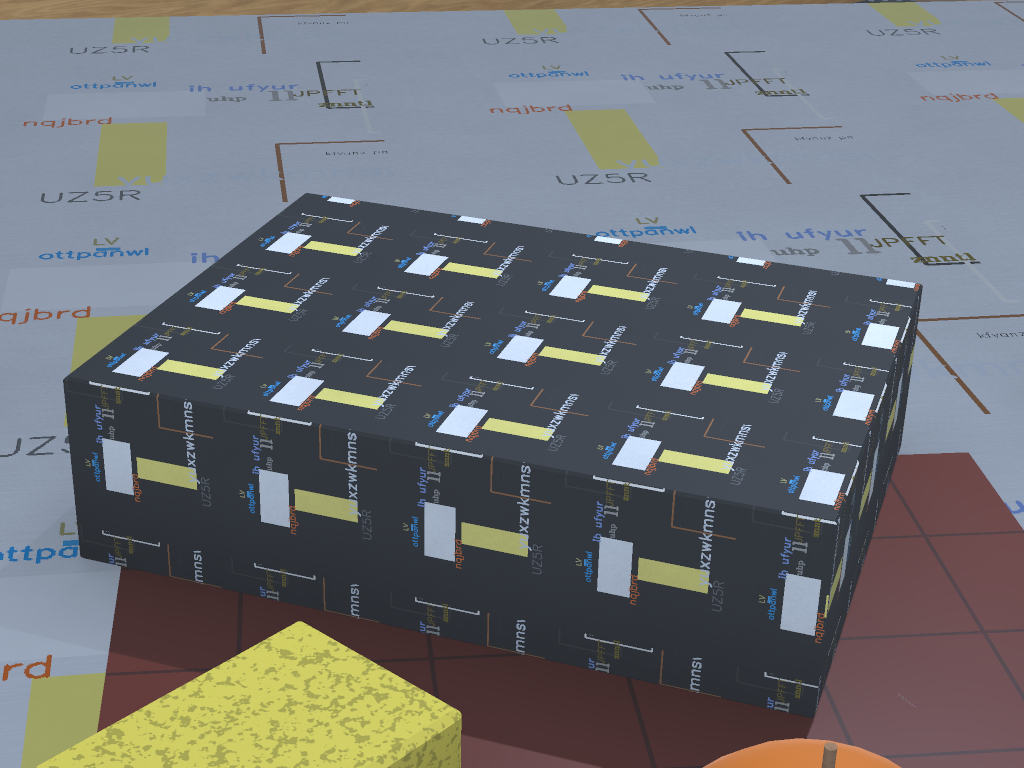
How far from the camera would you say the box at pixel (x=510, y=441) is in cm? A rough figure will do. 49 centimetres.
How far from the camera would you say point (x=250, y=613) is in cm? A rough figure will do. 52 centimetres.
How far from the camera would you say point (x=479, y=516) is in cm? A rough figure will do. 49 centimetres.
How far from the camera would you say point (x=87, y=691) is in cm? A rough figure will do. 49 centimetres.
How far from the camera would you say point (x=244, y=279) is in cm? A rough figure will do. 59 centimetres.
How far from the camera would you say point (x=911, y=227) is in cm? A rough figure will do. 81 centimetres.
